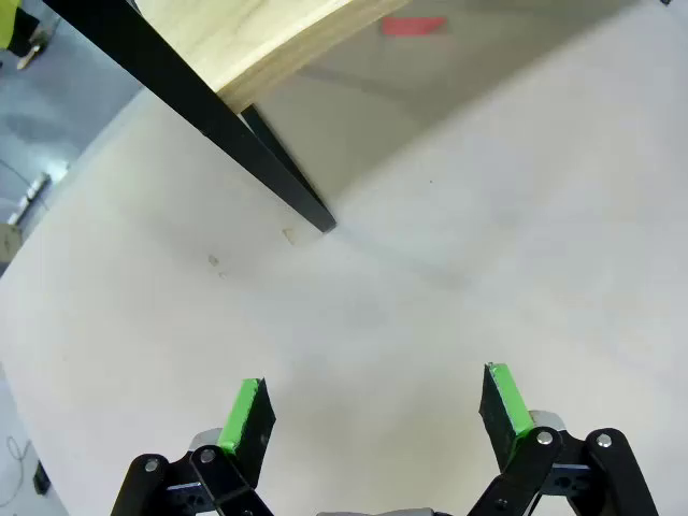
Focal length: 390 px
**Question:** The point at x=423, y=242 to the black legs at pixel x=280, y=177, how far?
Options: 30 centimeters | 49 centimeters | 19 centimeters | 12 centimeters
**Answer:** 12 centimeters

**Question:** I need to know: is the black legs at pixel x=280, y=177 over 29 centimeters from the camera?
Options: Yes | No
**Answer:** No

**Question:** how far away is the point at x=355, y=406 from the camera in this shot
Options: 12 centimeters | 24 centimeters | 8 centimeters | 17 centimeters
**Answer:** 24 centimeters

**Question:** how about the point at x=602, y=23, is it farther than 9.7 centimeters from the camera
Options: No | Yes
**Answer:** Yes

